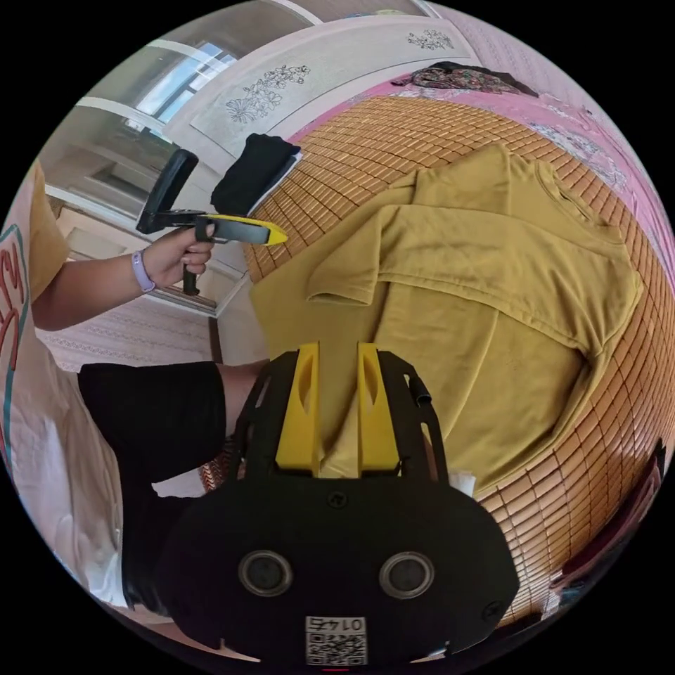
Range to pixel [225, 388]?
14.1 in
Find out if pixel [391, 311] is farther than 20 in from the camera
no
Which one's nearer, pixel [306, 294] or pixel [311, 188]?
pixel [306, 294]
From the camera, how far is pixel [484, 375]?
7.9 in
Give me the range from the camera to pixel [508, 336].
7.5 in
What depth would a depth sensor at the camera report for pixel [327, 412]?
11.5 in
